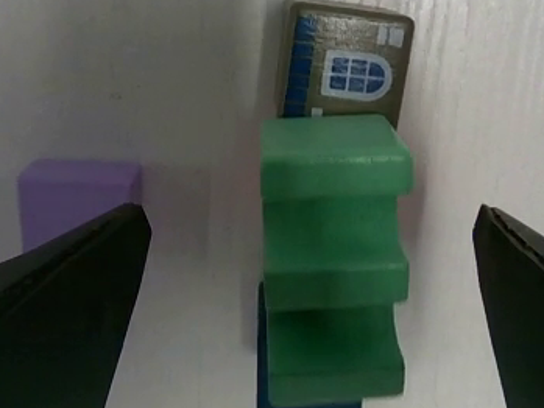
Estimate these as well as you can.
In the wrist camera image, does the green block at [329, 355] need to be moved right or left to be at the purple block at [63, 192]? left
In the image, should the green block at [329, 355] move up or down to reach the purple block at [63, 192]? up
